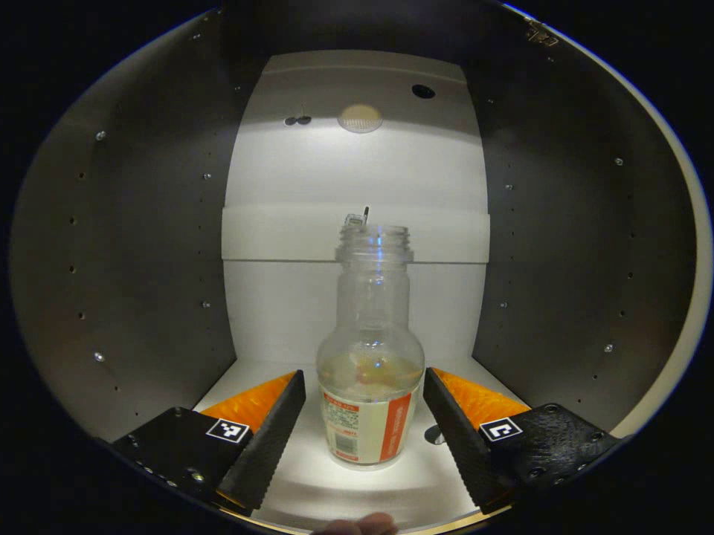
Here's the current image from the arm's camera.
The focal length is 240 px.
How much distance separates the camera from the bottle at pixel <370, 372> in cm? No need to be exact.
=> 10 centimeters
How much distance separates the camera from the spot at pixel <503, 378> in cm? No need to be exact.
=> 21 centimeters
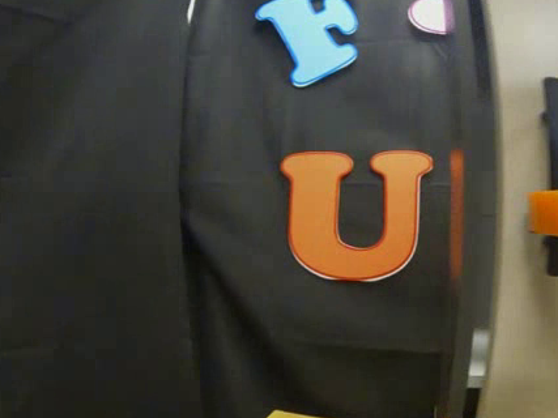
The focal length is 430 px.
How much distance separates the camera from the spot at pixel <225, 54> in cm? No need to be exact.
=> 89 centimeters
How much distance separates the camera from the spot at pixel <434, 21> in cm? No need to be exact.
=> 75 centimeters
